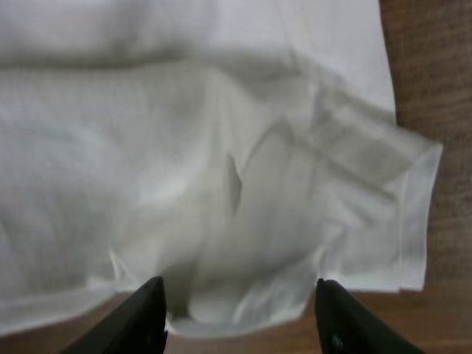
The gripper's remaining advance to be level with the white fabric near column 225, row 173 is 3.3 centimeters.
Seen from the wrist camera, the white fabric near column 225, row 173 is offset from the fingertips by 0.8 centimeters to the left.
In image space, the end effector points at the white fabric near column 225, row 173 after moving up.
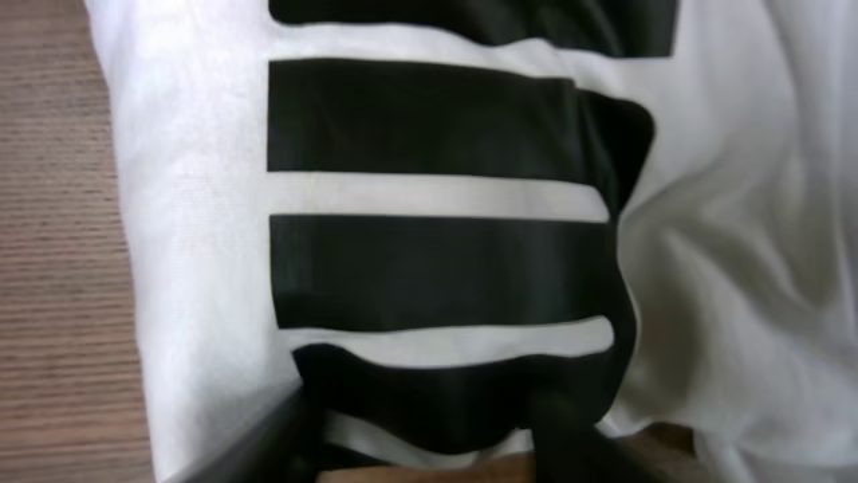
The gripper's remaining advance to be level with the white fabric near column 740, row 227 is 5.6 centimeters.
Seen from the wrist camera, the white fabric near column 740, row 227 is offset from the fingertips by 10.0 centimeters to the right.
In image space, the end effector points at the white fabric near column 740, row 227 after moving up.
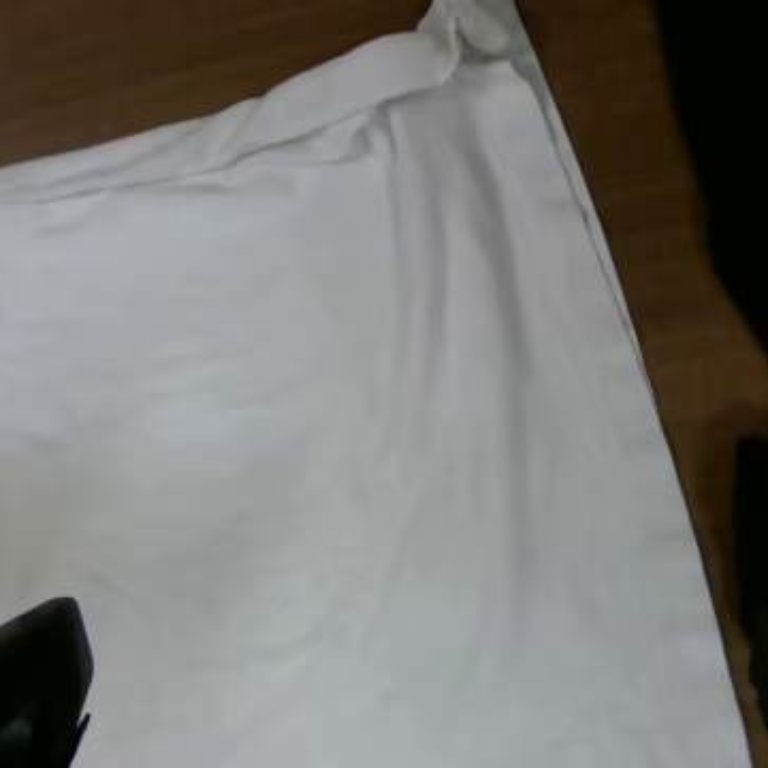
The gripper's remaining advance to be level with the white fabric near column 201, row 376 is 27.5 centimeters.
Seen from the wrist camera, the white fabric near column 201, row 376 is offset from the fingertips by 13.0 centimeters to the left.
